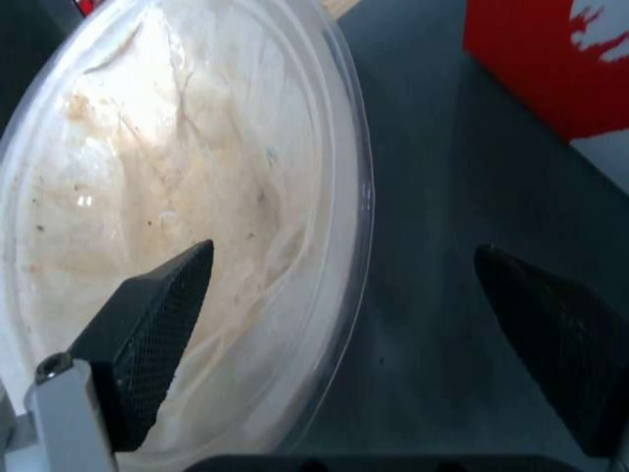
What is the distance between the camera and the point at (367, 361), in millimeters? Close to 135 mm.
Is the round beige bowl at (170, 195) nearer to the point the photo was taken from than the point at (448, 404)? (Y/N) N.
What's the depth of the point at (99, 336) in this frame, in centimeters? 7.3 cm or so.
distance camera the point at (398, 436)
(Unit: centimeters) Looks like 12.2 cm.
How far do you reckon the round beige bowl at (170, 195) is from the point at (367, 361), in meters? 0.127 m or so.
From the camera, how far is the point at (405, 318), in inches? It's about 5.4 in away.
